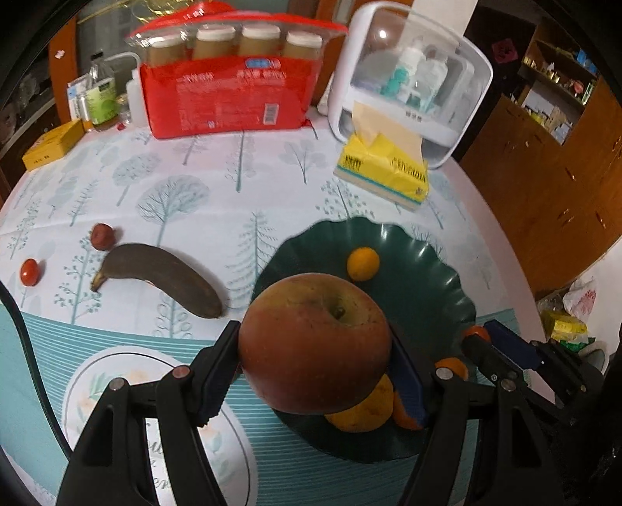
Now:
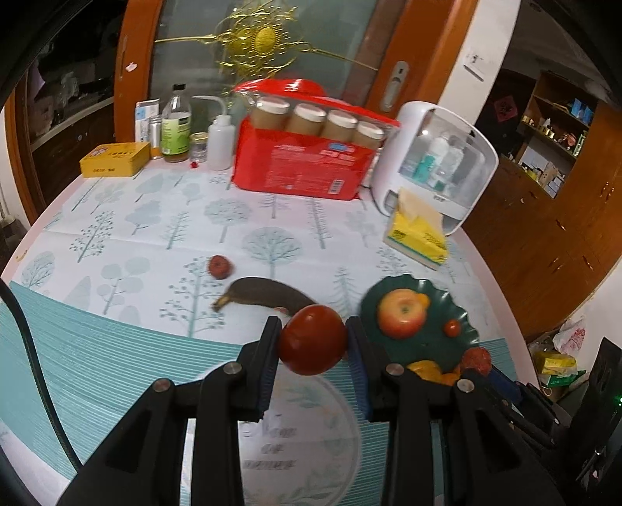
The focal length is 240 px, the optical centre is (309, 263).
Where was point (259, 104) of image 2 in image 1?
[152, 42]
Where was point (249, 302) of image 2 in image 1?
[125, 276]
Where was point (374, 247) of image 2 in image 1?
[319, 182]
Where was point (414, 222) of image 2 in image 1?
[374, 143]
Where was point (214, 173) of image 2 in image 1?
[137, 130]
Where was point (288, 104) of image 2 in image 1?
[187, 32]
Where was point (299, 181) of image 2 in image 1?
[220, 114]
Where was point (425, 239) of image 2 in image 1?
[392, 167]
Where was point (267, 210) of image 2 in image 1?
[180, 157]
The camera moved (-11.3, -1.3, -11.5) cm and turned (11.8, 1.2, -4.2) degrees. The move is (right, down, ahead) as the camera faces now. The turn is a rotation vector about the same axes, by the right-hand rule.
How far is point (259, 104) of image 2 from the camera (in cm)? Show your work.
In image 1: (152, 42)
Lens distortion: too large to triangulate
Estimated depth ≈ 32.8 cm
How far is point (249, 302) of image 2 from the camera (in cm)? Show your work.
In image 1: (125, 276)
Lens distortion: too large to triangulate
Estimated depth ≈ 28.4 cm
